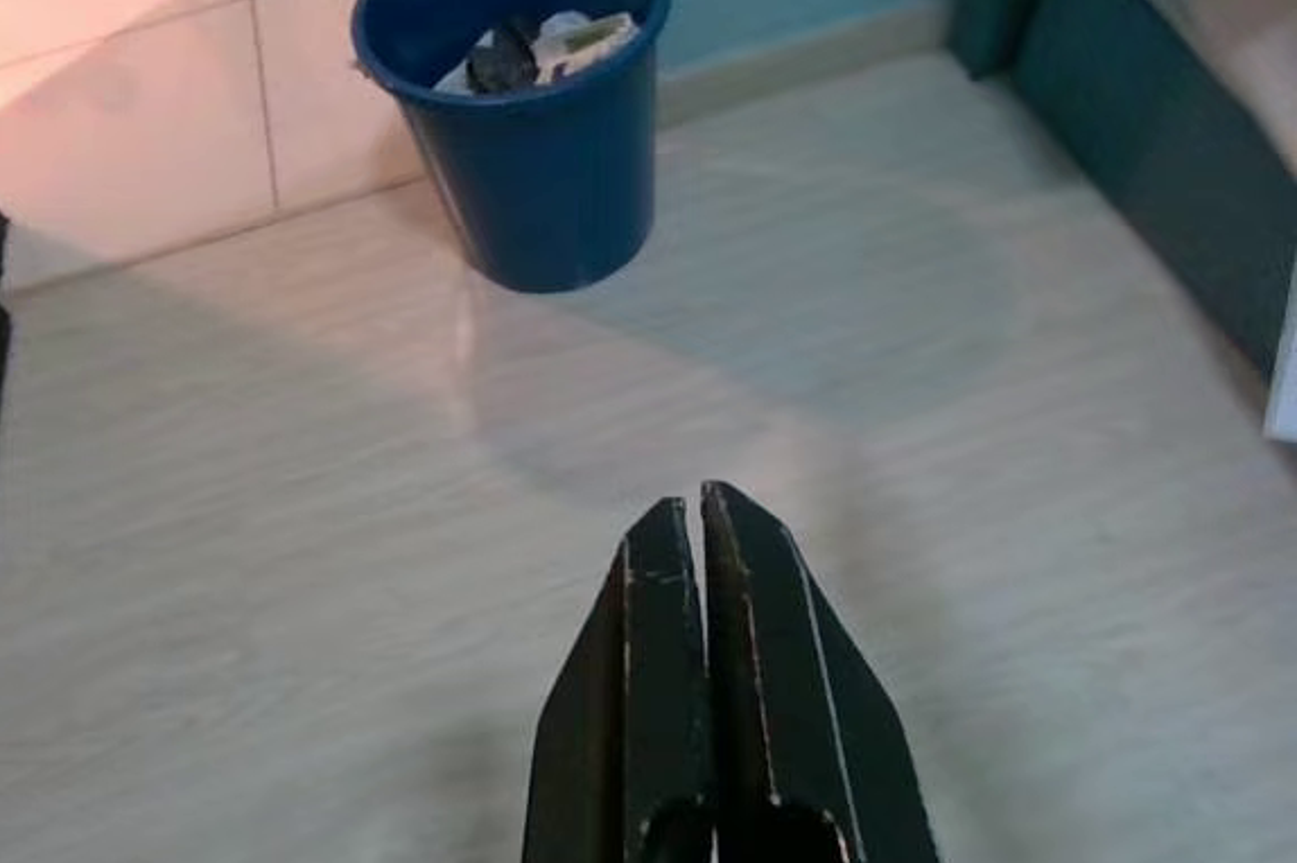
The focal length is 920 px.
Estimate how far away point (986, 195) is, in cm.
95.8
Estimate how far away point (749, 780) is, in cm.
6.8
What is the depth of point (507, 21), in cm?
94.7
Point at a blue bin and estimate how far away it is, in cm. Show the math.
Location: (541, 170)
Edges: (398, 99), (654, 99)
Span in pixels = 654 - 398 = 256 px
Real span ≈ 23.1 cm
Depth = focal length × real span / span in pixels = 920 × 23.1 / 256 = 83.0 cm
